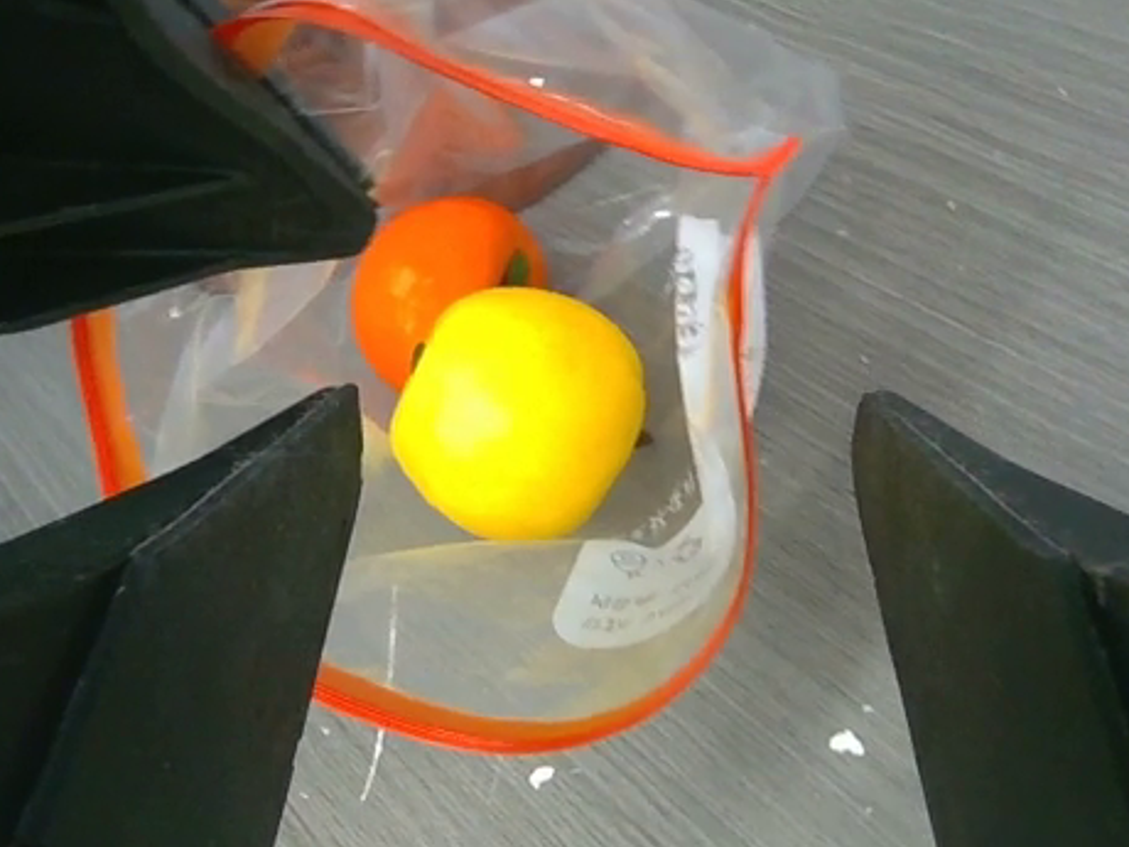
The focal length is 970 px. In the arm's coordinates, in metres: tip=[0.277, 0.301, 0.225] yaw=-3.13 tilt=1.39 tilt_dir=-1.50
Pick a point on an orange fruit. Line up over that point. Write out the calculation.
Orange fruit: at (460, 246)
Spot straight below the gripper: (821, 635)
Offset right in the picture ≈ -0.103 m
Offset up in the picture ≈ 0.127 m
Picture right, in the arm's axes = (cos(yaw), sin(yaw)) = (cos(-3.13), sin(-3.13)) = (-1.000, -0.012)
Picture up, in the arm's axes = (-sin(yaw), cos(yaw)) = (0.012, -1.000)
Move = offset right * picture right + offset up * picture up = -0.103 * (-1.000, -0.012) + 0.127 * (0.012, -1.000) = (0.105, -0.126) m
Goal = tip + move = (0.277, 0.301) + (0.105, -0.126) = (0.382, 0.175) m
Length of the move = sqrt(0.105^2 + (-0.126)^2) = 0.164 m
Lined up before the move (within 0.02 m)? 0.164 >= 0.02, so no
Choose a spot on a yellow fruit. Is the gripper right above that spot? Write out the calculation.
Yellow fruit: at (519, 418)
Spot straight below the gripper: (821, 635)
Offset right in the picture ≈ -0.064 m
Offset up in the picture ≈ 0.047 m
Picture right, in the arm's axes = (cos(yaw), sin(yaw)) = (cos(-3.13), sin(-3.13)) = (-1.000, -0.012)
Picture up, in the arm's axes = (-sin(yaw), cos(yaw)) = (0.012, -1.000)
Move = offset right * picture right + offset up * picture up = -0.064 * (-1.000, -0.012) + 0.047 * (0.012, -1.000) = (0.065, -0.046) m
Goal = tip + move = (0.277, 0.301) + (0.065, -0.046) = (0.342, 0.255) m
Length of the move = sqrt(0.065^2 + (-0.046)^2) = 0.080 m
Lined up (within 0.02 m)? 0.080 >= 0.02, so no
